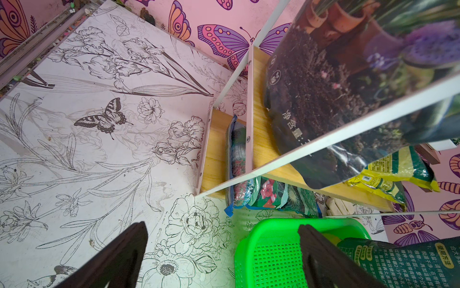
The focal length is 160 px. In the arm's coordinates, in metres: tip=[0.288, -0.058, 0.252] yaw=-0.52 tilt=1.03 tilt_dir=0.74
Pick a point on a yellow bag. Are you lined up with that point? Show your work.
Yellow bag: pixel (392, 172)
Spot straight below the gripper: (159, 233)
Offset right in the image: about 0.229 m
Offset up in the image: about 0.062 m
Image right, in the arm's axes = (cos(yaw), sin(yaw)) = (cos(-0.52), sin(-0.52)) = (0.868, -0.497)
Image up, in the arm's axes = (-sin(yaw), cos(yaw)) = (0.497, 0.868)
Move = offset right * image right + offset up * image up = 0.229 * (0.868, -0.497) + 0.062 * (0.497, 0.868) = (0.230, -0.060) m
Goal = tip + move = (0.288, -0.058) + (0.230, -0.060) = (0.518, -0.118) m
Distance to move = sqrt(0.230^2 + (-0.060)^2) = 0.238 m
Lined up (within 0.02 m)? 0.238 >= 0.02, so no
